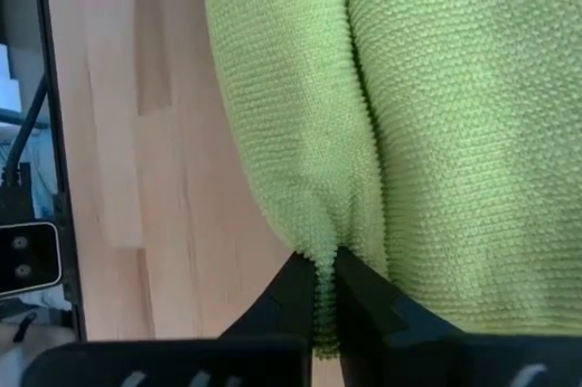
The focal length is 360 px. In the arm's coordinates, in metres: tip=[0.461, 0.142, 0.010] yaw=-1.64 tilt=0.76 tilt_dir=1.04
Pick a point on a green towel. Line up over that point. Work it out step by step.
Green towel: at (490, 84)
Going straight down, the gripper lands at: (342, 258)
Offset right in the picture ≈ 0.043 m
Offset up in the picture ≈ 0.049 m
Picture right, in the arm's axes = (cos(yaw), sin(yaw)) = (cos(-1.64), sin(-1.64)) = (-0.069, -0.998)
Picture up, in the arm's axes = (-sin(yaw), cos(yaw)) = (0.998, -0.069)
Move = offset right × picture right + offset up × picture up = 0.043 × (-0.069, -0.998) + 0.049 × (0.998, -0.069) = (0.046, -0.046) m
Target = tip + move = (0.461, 0.142) + (0.046, -0.046) = (0.507, 0.096) m
Length of the move = √(0.046² + (-0.046)²) = 0.065 m
Lined up before the move (within 0.02 m)? 0.065 ≥ 0.02, so no
